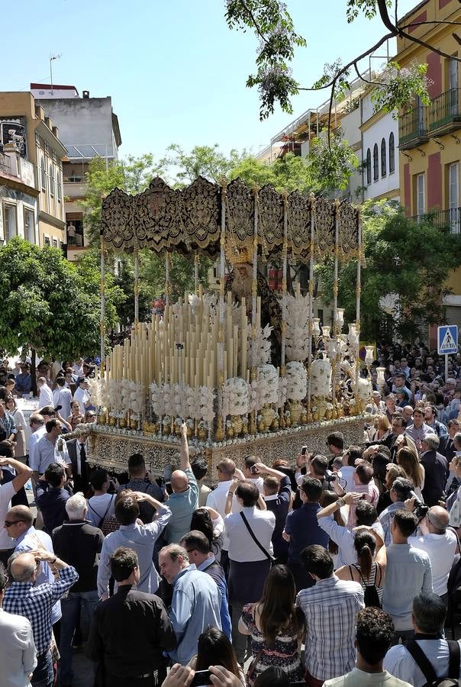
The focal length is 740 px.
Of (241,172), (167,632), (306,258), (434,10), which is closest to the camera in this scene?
(167,632)

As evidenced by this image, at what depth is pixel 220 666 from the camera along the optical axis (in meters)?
3.15

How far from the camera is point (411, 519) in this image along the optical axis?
469 cm

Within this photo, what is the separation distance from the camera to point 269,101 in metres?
9.05

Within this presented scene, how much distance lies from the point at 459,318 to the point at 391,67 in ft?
49.0

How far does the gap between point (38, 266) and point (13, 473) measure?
33.0 feet

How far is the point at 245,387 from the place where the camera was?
876 centimetres

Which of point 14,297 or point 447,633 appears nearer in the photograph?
point 447,633

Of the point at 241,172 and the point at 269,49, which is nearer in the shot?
the point at 269,49

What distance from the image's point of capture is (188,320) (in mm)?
9711

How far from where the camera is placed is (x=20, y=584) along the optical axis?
4176 millimetres

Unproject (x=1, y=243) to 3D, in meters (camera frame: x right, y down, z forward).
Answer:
(-6.83, -2.97, 22.12)

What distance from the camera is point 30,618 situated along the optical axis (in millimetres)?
4176

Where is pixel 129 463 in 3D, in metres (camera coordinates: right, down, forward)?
(-0.87, 1.03, 6.36)

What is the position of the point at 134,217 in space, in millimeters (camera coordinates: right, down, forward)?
(-1264, -1667, 9781)

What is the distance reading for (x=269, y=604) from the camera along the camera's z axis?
150 inches

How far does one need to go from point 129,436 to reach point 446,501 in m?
4.16

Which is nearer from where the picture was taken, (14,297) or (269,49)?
(269,49)

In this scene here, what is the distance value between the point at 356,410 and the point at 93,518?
594cm

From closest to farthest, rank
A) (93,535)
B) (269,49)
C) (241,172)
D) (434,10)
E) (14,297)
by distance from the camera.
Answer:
(93,535) < (269,49) < (14,297) < (434,10) < (241,172)

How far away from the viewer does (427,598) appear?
3736 mm

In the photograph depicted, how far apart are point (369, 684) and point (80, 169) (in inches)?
1812

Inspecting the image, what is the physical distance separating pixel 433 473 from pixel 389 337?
1362cm
